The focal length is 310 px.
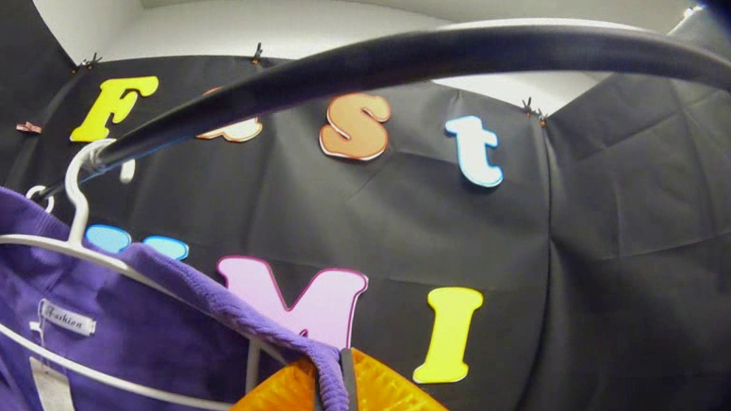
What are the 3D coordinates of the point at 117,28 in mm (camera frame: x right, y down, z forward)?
(-1592, -1381, 1139)

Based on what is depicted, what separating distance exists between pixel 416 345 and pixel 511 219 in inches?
20.38

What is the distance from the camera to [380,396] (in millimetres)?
89

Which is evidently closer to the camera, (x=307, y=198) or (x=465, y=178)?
(x=307, y=198)

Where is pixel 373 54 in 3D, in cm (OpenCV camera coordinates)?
(0.3, -4.9, 7.7)

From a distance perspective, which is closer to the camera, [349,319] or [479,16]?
[349,319]

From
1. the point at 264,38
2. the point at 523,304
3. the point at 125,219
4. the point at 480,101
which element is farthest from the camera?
the point at 264,38

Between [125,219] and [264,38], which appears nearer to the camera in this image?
[125,219]

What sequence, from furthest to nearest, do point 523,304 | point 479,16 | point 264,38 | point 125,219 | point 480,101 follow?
point 479,16 → point 264,38 → point 480,101 → point 523,304 → point 125,219

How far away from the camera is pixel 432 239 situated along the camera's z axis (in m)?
0.782

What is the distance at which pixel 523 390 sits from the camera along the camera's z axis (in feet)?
2.278

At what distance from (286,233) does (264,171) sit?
0.646ft

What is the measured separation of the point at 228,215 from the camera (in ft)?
2.238

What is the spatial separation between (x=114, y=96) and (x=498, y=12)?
2.387 m

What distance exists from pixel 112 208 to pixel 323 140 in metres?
0.632

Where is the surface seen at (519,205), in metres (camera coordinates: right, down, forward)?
(0.506, 0.000, 0.900)

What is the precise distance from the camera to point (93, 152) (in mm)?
153

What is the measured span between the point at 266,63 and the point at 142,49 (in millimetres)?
1071

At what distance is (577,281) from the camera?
0.753 metres

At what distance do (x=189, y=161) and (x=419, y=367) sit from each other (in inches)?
33.79

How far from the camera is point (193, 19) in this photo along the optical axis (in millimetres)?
1309

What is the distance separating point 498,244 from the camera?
0.829 meters

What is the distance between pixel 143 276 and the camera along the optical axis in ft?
0.512
